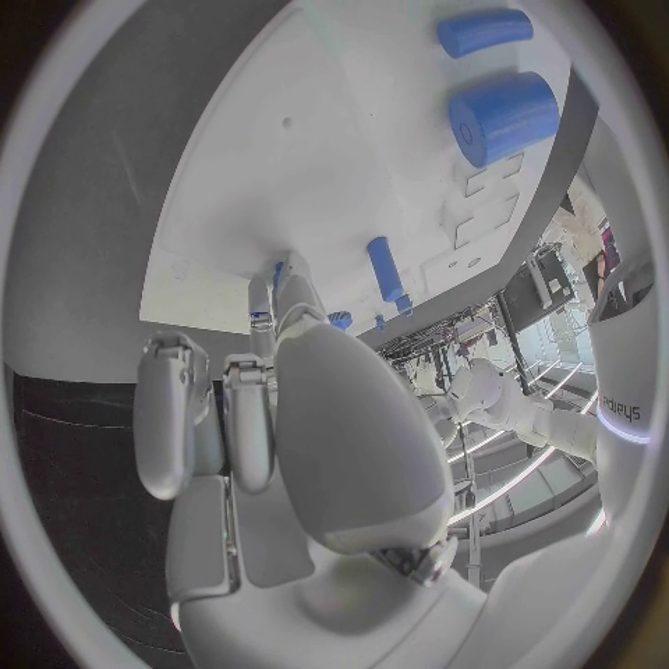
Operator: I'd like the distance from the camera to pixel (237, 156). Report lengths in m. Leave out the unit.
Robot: 0.066
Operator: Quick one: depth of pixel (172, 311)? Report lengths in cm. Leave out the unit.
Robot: 14.6
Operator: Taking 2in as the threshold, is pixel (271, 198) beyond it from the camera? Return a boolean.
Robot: True
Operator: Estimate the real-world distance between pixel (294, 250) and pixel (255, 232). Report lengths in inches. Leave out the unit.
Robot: 1.3
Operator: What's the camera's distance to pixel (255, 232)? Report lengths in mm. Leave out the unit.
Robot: 107
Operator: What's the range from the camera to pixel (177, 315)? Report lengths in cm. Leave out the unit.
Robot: 15.4
